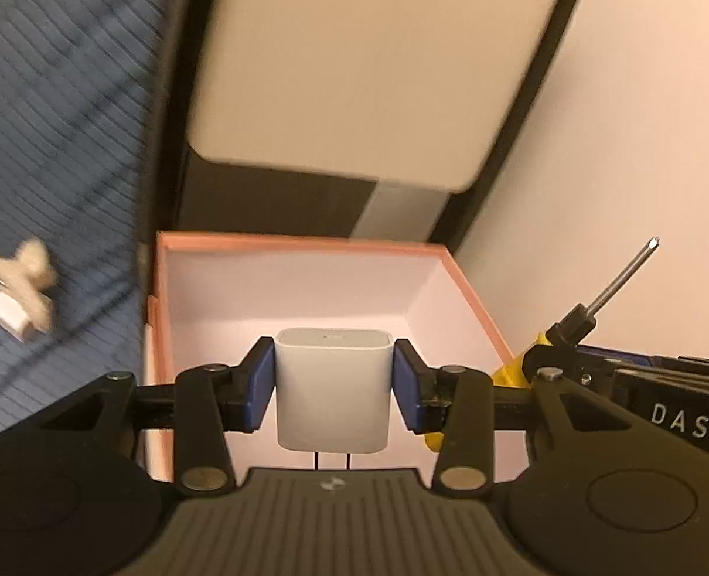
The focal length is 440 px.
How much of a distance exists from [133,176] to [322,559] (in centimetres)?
38.0

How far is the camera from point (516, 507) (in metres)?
0.056

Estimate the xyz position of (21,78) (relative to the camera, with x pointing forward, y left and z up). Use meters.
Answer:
(0.249, 0.268, 0.163)

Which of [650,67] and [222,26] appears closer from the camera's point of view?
[222,26]

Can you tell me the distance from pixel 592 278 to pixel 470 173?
0.198 m

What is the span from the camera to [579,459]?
0.064 meters

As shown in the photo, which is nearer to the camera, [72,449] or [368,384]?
[72,449]

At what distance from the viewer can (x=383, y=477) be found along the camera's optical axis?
6.5cm

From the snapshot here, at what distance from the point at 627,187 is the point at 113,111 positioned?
0.533 metres

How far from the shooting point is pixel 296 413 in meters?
0.138

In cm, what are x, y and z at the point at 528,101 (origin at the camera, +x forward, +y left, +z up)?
(41.8, -18.8, 19.7)

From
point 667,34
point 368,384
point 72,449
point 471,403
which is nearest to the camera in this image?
point 72,449

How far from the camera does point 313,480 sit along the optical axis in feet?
0.210

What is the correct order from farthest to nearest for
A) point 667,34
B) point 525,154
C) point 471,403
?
point 525,154, point 667,34, point 471,403

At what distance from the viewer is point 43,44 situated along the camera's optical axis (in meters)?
0.239

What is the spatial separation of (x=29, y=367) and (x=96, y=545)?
1.315ft

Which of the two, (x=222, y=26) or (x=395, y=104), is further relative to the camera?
(x=395, y=104)

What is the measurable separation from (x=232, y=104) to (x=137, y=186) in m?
0.120

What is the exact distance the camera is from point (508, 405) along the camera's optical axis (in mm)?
96

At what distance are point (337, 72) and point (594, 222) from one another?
0.351 meters

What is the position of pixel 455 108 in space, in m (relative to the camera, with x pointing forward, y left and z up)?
(0.402, -0.101, 0.175)

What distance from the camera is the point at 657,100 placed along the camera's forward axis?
1.259ft

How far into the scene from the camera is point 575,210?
49.9 centimetres
